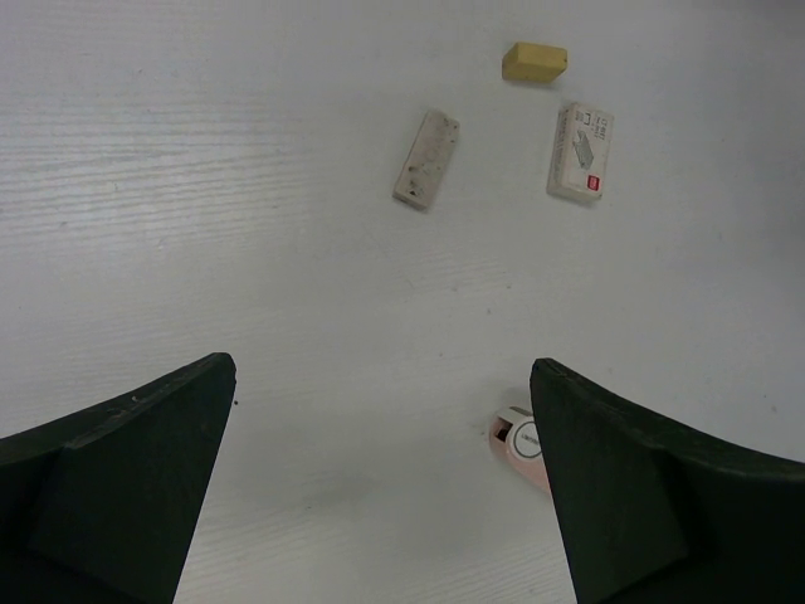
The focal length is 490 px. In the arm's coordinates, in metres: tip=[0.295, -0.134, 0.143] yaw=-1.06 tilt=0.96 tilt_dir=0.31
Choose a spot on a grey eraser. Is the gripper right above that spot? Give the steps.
Grey eraser: pixel (428, 156)
Spot straight below the gripper: (324, 351)
Error right in the picture: about 0.055 m
Error up in the picture: about 0.109 m
Picture right, in the arm's axes = (cos(yaw), sin(yaw)) = (cos(-1.06), sin(-1.06)) = (0.489, -0.872)
Picture up, in the arm's axes = (-sin(yaw), cos(yaw)) = (0.872, 0.489)
Move = error right * picture right + error up * picture up = 0.055 * (0.489, -0.872) + 0.109 * (0.872, 0.489) = (0.122, 0.005) m
Target = tip + move = (0.295, -0.134) + (0.122, 0.005) = (0.417, -0.129) m
Length of the move = sqrt(0.122^2 + 0.005^2) = 0.122 m
Lined up (within 0.02 m)? 0.122 >= 0.02, so no
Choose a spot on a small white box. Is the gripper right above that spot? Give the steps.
Small white box: pixel (581, 154)
Spot straight below the gripper: (324, 351)
Error right in the picture: about 0.150 m
Error up in the picture: about 0.118 m
Picture right, in the arm's axes = (cos(yaw), sin(yaw)) = (cos(-1.06), sin(-1.06)) = (0.489, -0.872)
Picture up, in the arm's axes = (-sin(yaw), cos(yaw)) = (0.872, 0.489)
Move = error right * picture right + error up * picture up = 0.150 * (0.489, -0.872) + 0.118 * (0.872, 0.489) = (0.176, -0.073) m
Target = tip + move = (0.295, -0.134) + (0.176, -0.073) = (0.471, -0.207) m
Length of the move = sqrt(0.176^2 + (-0.073)^2) = 0.191 m
Lined up (within 0.02 m)? 0.191 >= 0.02, so no
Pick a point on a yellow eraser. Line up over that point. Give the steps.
Yellow eraser: pixel (535, 61)
Spot straight below the gripper: (324, 351)
Error right in the picture: about 0.115 m
Error up in the picture: about 0.167 m
Picture right, in the arm's axes = (cos(yaw), sin(yaw)) = (cos(-1.06), sin(-1.06)) = (0.489, -0.872)
Picture up, in the arm's axes = (-sin(yaw), cos(yaw)) = (0.872, 0.489)
Move = error right * picture right + error up * picture up = 0.115 * (0.489, -0.872) + 0.167 * (0.872, 0.489) = (0.202, -0.019) m
Target = tip + move = (0.295, -0.134) + (0.202, -0.019) = (0.497, -0.153) m
Length of the move = sqrt(0.202^2 + (-0.019)^2) = 0.203 m
Already lined up (within 0.02 m)? 0.203 >= 0.02, so no
